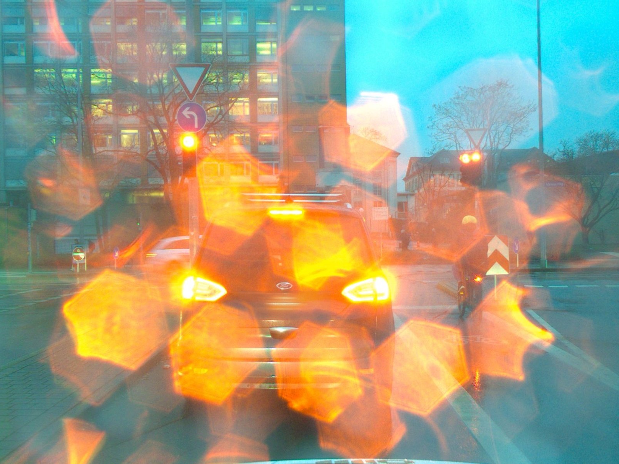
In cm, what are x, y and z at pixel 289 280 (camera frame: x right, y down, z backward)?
(-15, 35, -473)

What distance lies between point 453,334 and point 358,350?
820 centimetres

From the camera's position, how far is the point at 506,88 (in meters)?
15.0

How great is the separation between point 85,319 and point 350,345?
2633 centimetres

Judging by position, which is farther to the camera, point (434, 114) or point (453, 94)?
point (434, 114)

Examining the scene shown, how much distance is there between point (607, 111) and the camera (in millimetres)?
11614

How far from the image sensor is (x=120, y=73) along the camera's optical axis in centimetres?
1222

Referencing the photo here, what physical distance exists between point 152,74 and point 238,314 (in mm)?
8913

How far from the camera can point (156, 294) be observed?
41.4 ft

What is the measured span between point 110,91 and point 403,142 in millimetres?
7170

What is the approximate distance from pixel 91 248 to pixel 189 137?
18140 millimetres

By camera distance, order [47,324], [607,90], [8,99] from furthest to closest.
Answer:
[8,99], [47,324], [607,90]

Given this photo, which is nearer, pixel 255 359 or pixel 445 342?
pixel 255 359

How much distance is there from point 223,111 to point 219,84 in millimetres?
509

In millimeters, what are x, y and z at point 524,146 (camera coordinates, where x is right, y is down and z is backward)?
(4226, -1605, -12128)

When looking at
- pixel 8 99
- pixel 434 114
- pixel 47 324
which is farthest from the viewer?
pixel 8 99

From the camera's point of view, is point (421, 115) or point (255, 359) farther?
point (421, 115)

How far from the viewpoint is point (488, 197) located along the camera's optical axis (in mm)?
12373

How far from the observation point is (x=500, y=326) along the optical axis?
9549mm

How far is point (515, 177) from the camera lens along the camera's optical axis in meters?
12.2

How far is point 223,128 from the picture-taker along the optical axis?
41.8 ft

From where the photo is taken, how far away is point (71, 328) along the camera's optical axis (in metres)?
28.4

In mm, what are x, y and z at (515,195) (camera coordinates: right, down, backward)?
(4084, -692, -12234)
